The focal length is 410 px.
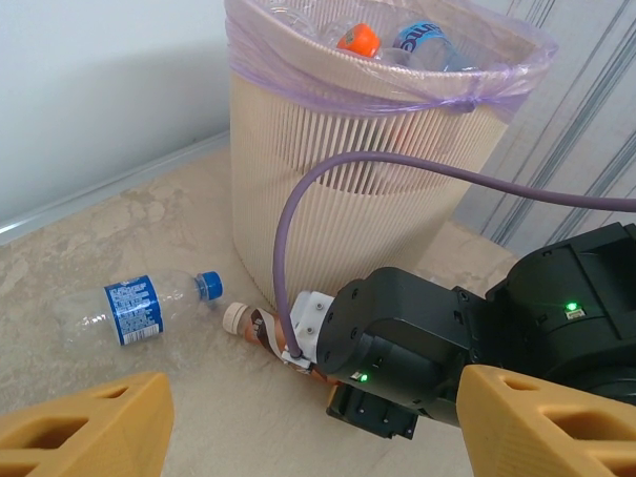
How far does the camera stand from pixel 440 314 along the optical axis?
214 millimetres

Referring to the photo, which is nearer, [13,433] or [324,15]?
[13,433]

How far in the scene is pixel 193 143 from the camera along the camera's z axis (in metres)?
0.772

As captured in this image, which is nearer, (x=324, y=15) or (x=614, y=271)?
(x=614, y=271)

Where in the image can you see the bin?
(333, 224)

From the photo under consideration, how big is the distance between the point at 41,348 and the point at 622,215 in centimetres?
74.4

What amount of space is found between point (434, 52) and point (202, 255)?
1.133 ft

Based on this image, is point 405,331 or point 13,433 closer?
point 13,433

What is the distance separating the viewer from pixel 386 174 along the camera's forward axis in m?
0.323

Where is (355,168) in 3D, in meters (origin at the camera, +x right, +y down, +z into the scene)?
(0.029, -0.054, 0.317)

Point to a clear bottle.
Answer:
[135, 308]

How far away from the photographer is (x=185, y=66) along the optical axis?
66.2 centimetres

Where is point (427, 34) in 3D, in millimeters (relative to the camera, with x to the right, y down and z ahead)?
(105, -197, 394)

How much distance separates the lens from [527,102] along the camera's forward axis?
23.42 inches

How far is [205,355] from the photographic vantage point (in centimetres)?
41.3

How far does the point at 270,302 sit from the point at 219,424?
0.474 feet

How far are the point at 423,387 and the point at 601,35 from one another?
0.537m

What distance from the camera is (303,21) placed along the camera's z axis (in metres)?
0.437

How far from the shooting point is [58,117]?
0.538 m
